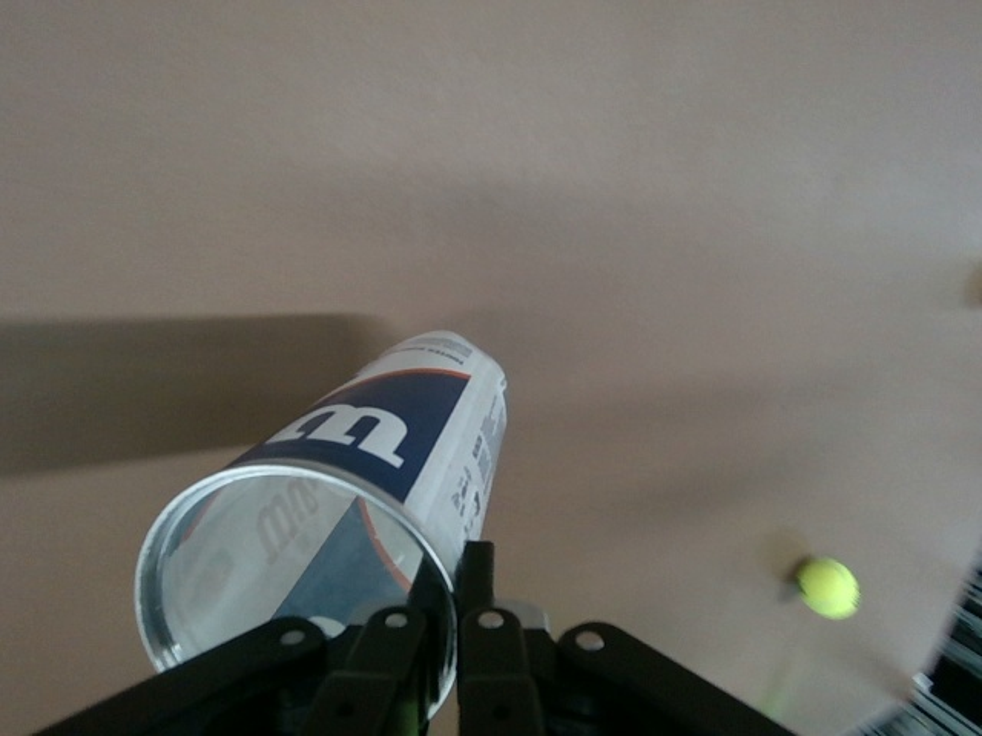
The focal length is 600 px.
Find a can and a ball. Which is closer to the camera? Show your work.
Can: pixel (304, 535), depth: about 19.2 cm
Ball: pixel (826, 583), depth: about 71.6 cm
Comparison: 19.2 < 71.6
Closer: can
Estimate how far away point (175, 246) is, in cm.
29.7
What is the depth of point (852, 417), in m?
0.685
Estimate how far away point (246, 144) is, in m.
0.297
